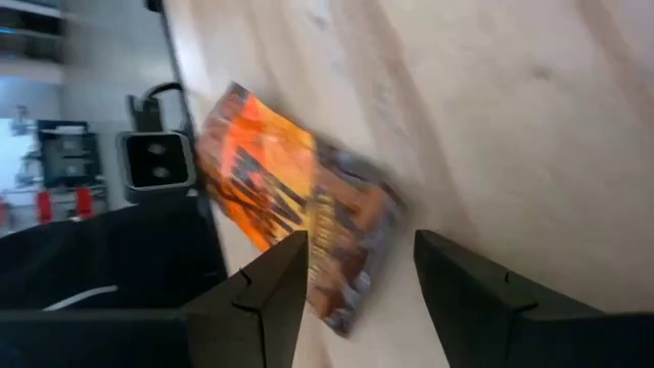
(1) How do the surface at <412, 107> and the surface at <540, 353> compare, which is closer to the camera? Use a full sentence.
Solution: Depth-wise, of the surface at <412, 107> and the surface at <540, 353>, the nearer is the surface at <540, 353>.
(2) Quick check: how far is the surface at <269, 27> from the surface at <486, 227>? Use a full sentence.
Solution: The distance separating the surface at <269, 27> and the surface at <486, 227> is roughly 12.8 cm.
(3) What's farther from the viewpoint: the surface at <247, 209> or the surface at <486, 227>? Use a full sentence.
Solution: When the surface at <247, 209> and the surface at <486, 227> are compared by camera distance, the farther is the surface at <247, 209>.
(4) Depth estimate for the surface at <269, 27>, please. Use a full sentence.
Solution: The camera is separated from the surface at <269, 27> by 15.3 cm.
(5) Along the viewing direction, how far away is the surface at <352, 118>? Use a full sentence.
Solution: The camera sees the surface at <352, 118> at a depth of 12.1 cm.
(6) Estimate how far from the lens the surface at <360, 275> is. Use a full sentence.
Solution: The surface at <360, 275> appears at a camera distance of 12.0 cm.
